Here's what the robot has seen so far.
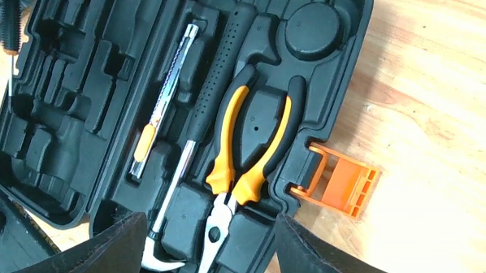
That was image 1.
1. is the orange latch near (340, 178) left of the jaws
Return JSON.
{"estimate": false}
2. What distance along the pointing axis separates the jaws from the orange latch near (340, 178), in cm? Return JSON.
{"estimate_cm": 5.3}
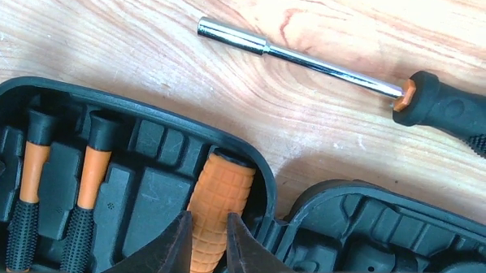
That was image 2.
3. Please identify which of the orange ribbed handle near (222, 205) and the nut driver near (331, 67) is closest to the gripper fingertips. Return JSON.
{"estimate": "orange ribbed handle"}
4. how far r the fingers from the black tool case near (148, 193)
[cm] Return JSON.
{"estimate_cm": 3.7}
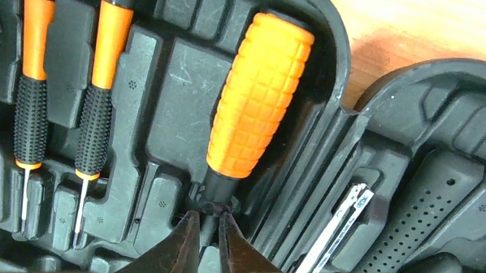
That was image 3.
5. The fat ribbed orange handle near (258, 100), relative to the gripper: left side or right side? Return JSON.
{"estimate": "right"}
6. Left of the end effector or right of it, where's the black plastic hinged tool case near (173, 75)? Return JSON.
{"estimate": "left"}
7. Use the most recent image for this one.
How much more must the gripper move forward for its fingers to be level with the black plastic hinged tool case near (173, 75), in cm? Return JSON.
{"estimate_cm": 3.3}
